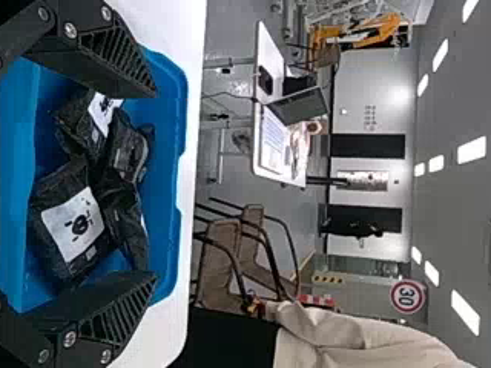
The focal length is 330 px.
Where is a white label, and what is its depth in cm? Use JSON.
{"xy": [74, 223], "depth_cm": 36.8}
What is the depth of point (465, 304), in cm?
487.2
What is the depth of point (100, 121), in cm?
37.0
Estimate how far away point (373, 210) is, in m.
7.530
